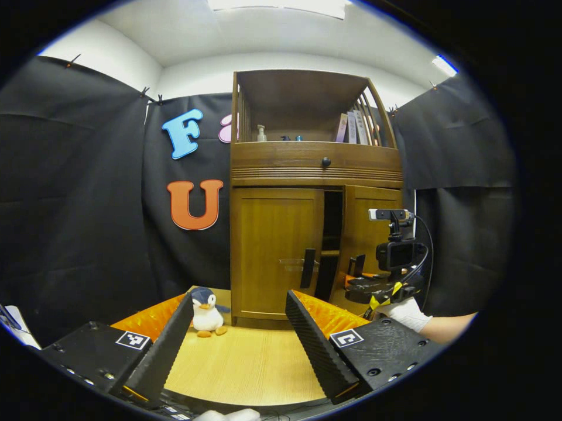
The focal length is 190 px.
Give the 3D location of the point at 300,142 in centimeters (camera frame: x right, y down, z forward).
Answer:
(6.3, -22.3, 51.8)

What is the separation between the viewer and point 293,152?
20.38 inches

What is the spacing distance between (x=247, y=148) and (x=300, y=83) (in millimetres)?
447

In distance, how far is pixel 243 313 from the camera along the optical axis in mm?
552

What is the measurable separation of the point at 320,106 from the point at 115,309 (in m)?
1.490

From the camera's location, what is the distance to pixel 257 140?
0.815 metres

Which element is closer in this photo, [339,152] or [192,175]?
[339,152]

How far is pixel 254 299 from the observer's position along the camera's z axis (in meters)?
0.548

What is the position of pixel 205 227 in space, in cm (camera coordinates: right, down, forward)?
(-38.3, 10.1, 89.3)

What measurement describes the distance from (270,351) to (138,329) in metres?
0.564

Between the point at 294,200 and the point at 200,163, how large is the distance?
634mm

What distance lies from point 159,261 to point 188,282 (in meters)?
0.214

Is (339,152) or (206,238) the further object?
(206,238)

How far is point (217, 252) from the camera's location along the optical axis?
2.975 ft

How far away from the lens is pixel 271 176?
51.6 cm

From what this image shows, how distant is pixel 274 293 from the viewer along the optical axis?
1.787ft

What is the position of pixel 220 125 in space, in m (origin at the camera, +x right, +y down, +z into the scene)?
(-0.310, -0.539, 0.896)

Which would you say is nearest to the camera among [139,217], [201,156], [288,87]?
[288,87]

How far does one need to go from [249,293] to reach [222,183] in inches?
24.28

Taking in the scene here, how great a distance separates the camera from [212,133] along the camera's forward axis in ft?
2.929

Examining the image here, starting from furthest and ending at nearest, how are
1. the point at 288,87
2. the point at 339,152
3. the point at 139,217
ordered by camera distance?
the point at 139,217
the point at 288,87
the point at 339,152

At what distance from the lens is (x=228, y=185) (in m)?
0.907

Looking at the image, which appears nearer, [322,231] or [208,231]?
[322,231]
